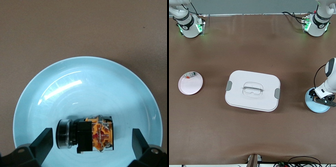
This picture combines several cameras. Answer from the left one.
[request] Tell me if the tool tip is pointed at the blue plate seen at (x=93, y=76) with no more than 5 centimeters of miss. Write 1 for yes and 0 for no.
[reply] 0
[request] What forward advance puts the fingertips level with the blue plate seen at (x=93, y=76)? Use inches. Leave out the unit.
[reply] 0.6
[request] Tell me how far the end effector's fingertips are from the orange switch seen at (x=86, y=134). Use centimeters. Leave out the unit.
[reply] 1.4
